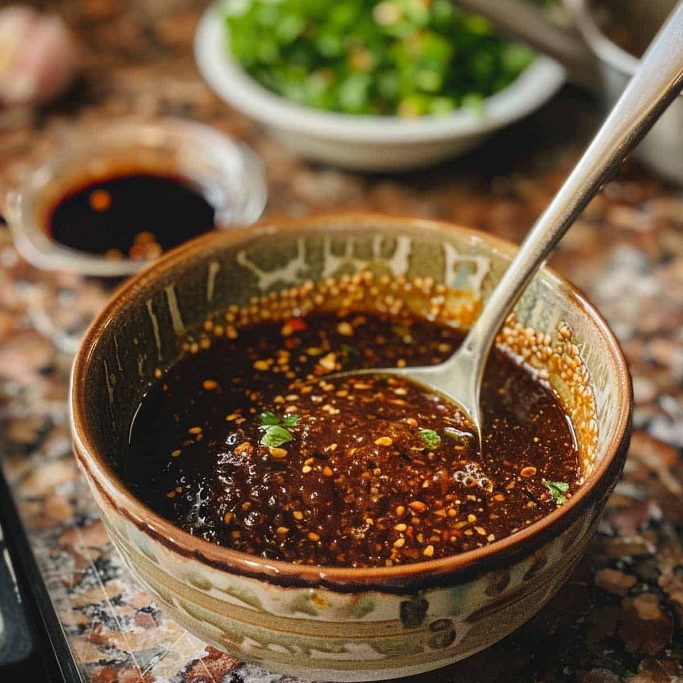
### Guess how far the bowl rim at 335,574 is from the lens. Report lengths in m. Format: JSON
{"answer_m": 0.271}

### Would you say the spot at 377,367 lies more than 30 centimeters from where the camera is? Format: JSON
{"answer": true}

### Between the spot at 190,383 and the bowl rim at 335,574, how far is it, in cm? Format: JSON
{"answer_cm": 11.0}

